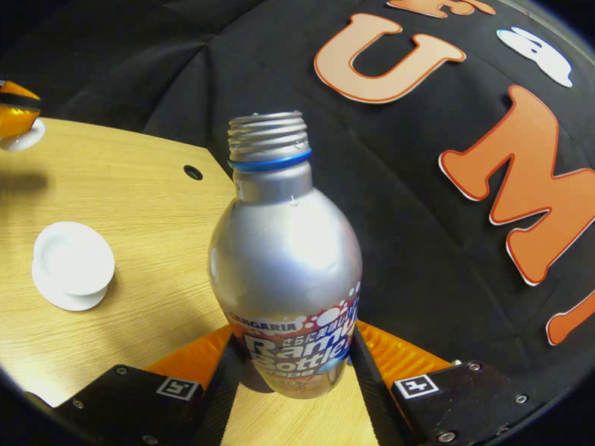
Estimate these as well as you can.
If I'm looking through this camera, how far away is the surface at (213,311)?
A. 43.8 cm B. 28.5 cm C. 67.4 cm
B
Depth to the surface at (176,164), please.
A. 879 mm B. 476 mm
B
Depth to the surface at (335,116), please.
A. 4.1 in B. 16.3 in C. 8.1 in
B
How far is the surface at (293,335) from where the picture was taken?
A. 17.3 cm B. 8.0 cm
B
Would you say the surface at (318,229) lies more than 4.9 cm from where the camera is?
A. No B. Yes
B
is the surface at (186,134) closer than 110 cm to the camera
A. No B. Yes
B
